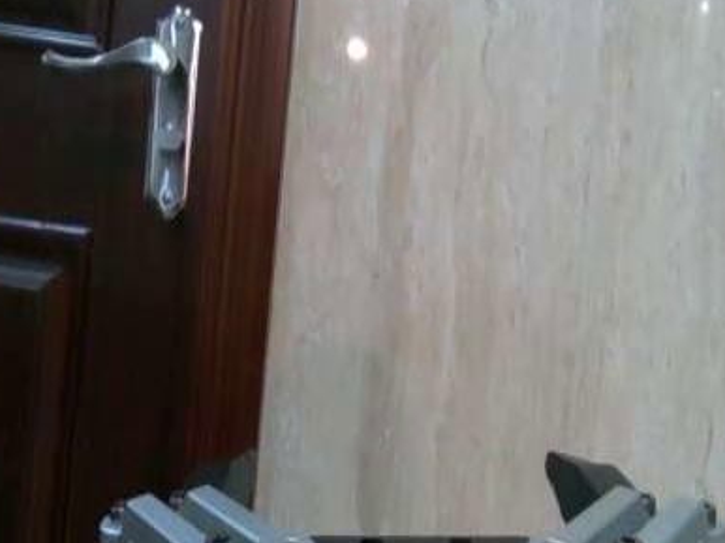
- the surface at (x=123, y=455) / the surface at (x=669, y=102) distance: 524 millimetres
- the surface at (x=200, y=66) distance from viewpoint: 562 millimetres
- the surface at (x=192, y=164) camera distance: 560 millimetres
- camera depth of the surface at (x=145, y=538): 145 millimetres
- distance from camera to the surface at (x=59, y=158): 569 millimetres
- measured depth of the surface at (x=23, y=438): 567 millimetres
- depth of the surface at (x=123, y=455): 567 millimetres
- the surface at (x=145, y=538) ↔ the surface at (x=23, y=438) distance: 501 millimetres
